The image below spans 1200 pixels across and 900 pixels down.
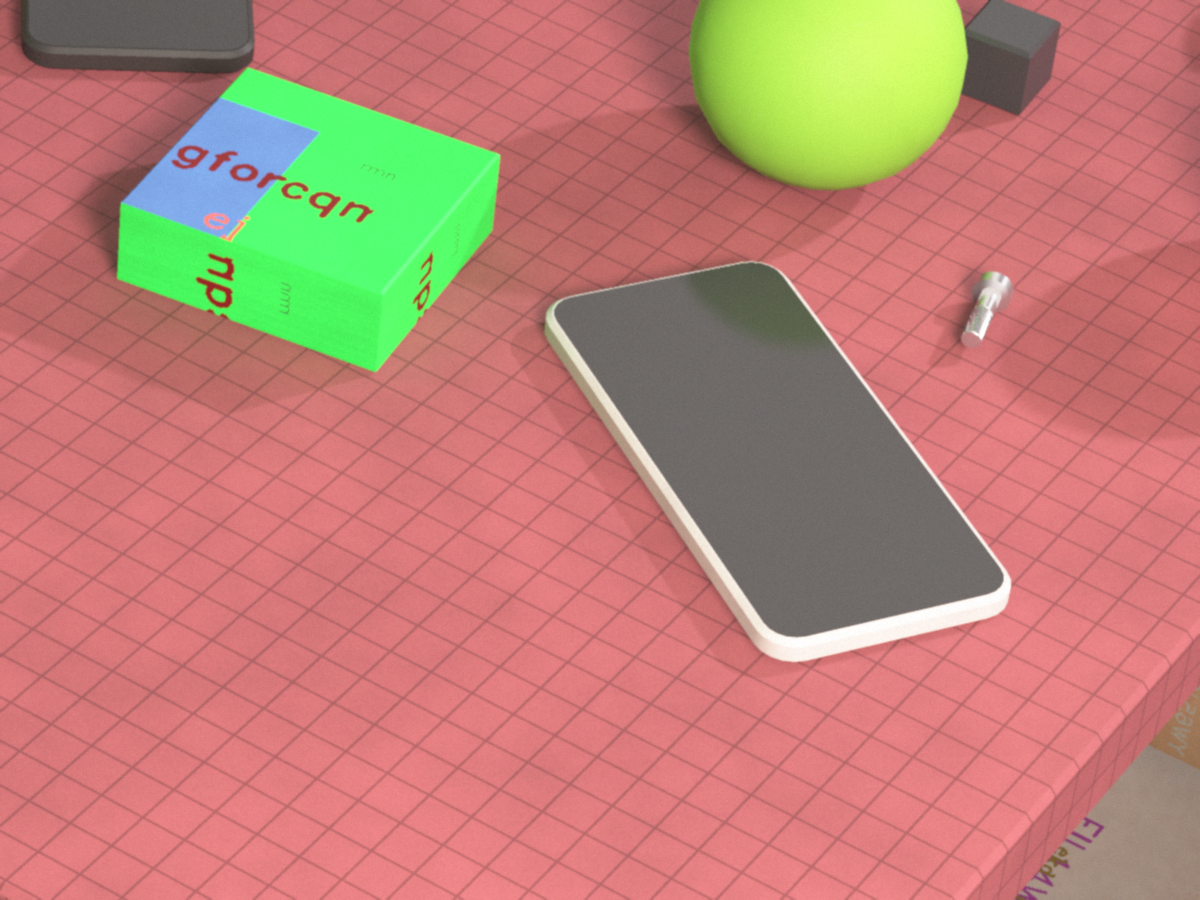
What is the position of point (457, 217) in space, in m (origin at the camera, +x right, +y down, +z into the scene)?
(-0.040, -0.065, 1.392)

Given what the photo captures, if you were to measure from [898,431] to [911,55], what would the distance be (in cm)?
12.0

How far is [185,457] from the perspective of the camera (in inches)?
52.56

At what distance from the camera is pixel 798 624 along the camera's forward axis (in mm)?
1294

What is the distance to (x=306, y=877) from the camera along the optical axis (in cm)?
121.6

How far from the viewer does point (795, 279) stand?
1.423 meters

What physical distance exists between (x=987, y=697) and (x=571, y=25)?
0.313 meters

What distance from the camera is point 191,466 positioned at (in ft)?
4.371

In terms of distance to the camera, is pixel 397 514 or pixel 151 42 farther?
pixel 151 42

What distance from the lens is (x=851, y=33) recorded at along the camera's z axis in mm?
1408

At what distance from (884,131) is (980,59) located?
0.084 metres

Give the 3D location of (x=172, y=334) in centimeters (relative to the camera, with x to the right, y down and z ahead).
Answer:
(-11.9, -3.2, 137.5)

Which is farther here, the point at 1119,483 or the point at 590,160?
the point at 590,160

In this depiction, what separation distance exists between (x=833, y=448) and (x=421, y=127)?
0.186 meters

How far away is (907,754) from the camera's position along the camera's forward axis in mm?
1272

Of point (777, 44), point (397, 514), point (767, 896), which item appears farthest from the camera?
point (777, 44)

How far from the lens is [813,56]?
140.7 centimetres
